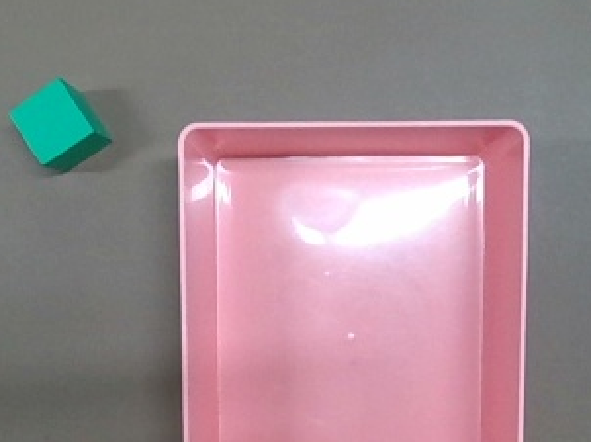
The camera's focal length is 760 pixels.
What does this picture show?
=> It shows a green block and an empty pink plastic tray on a grey surface.
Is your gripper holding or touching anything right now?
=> No, nothing that can be seen.
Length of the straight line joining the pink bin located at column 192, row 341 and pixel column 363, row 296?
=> 14.9 cm
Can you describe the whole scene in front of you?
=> A pink plastic tray with rounded corners sits on a plain grey surface, with its near end cut off by the bottom of the view. The tray is empty, and light reflects brightly off its glossy base. A green block lies outside the tray, towards the upper left.
